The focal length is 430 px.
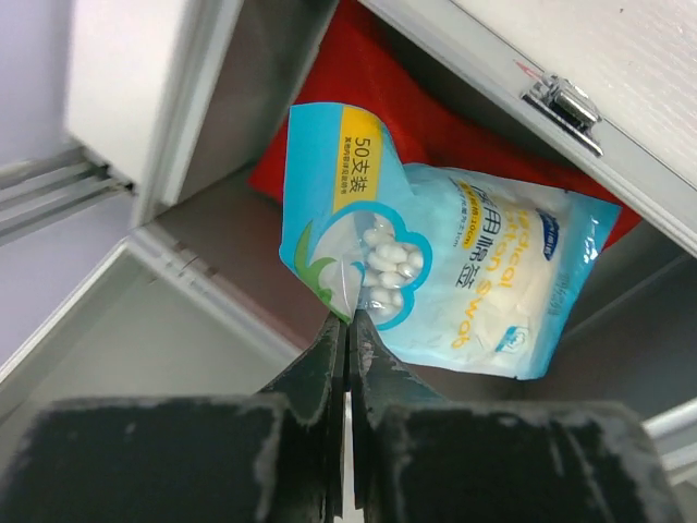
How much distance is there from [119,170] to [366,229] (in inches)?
13.78

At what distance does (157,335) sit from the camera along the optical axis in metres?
0.248

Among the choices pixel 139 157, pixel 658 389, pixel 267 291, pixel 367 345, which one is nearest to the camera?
pixel 367 345

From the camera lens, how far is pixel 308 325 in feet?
0.761

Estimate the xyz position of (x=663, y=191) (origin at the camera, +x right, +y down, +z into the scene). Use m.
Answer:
(0.113, -0.025, 0.154)

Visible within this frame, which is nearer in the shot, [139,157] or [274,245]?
[274,245]

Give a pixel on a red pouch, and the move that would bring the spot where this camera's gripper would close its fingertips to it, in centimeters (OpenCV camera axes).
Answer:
(371, 98), offset (1.0, -9.1, 3.8)

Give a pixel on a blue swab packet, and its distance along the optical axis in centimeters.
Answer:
(468, 272), 15.4 centimeters

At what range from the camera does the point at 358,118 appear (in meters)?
0.131

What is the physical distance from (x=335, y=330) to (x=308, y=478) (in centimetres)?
6.7

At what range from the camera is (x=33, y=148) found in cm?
37.1

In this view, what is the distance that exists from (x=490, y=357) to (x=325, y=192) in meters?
0.089

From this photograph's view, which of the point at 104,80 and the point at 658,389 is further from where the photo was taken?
the point at 104,80

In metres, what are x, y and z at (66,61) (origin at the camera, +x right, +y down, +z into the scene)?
(-0.236, -0.163, 0.344)

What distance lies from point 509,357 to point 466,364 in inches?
0.72

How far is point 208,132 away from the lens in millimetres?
202

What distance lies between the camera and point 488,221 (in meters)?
0.152

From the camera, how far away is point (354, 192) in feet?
0.439

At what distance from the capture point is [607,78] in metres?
0.209
